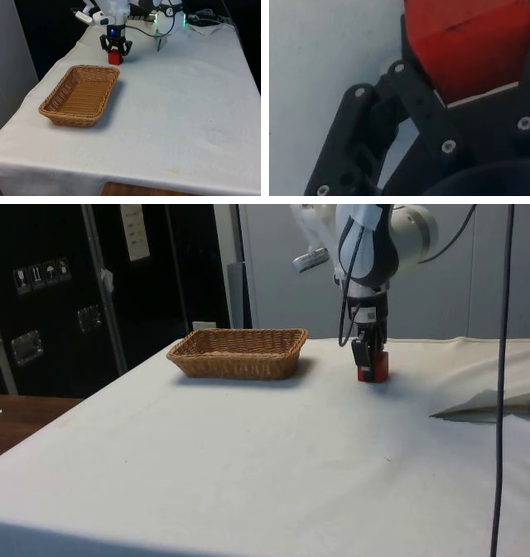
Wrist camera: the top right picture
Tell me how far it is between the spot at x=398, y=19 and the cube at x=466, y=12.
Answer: 0.057 m
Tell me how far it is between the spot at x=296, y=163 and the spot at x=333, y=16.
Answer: 0.103 m
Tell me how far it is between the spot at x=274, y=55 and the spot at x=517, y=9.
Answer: 0.123 m
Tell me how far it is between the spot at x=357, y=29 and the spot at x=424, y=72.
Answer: 0.058 m
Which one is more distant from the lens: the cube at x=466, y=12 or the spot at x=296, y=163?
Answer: the spot at x=296, y=163
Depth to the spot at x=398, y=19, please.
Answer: 0.264 m
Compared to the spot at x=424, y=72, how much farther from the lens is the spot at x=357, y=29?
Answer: 0.043 m
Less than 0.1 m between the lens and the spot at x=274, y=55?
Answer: nope
